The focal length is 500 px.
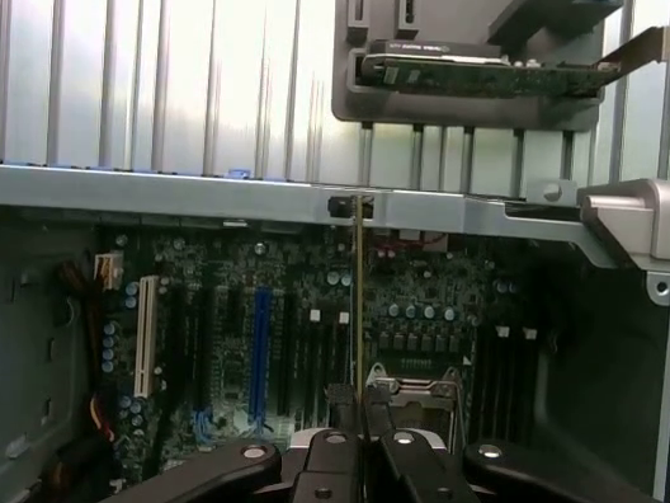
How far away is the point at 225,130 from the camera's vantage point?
377 millimetres

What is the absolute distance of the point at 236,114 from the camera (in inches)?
14.86

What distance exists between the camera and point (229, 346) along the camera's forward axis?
1.210ft

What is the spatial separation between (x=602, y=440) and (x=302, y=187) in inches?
9.20

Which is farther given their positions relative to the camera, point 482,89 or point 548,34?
point 548,34

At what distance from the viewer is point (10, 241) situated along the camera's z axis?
258 millimetres

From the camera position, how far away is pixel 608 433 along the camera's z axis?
0.940 ft

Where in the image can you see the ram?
(361, 305)

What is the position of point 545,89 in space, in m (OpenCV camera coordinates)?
(0.142, -0.109, 0.335)

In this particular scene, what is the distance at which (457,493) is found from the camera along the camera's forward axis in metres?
0.084

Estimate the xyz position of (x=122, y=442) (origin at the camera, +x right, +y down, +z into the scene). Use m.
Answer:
(-0.157, 0.142, 0.368)

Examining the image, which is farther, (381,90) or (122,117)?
(122,117)

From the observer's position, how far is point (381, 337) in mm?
366

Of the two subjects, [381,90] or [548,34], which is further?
[548,34]

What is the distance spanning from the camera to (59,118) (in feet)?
1.226

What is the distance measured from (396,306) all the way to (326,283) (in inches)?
2.11

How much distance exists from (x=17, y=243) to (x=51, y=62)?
0.181 metres

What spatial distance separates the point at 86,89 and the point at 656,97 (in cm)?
44.6
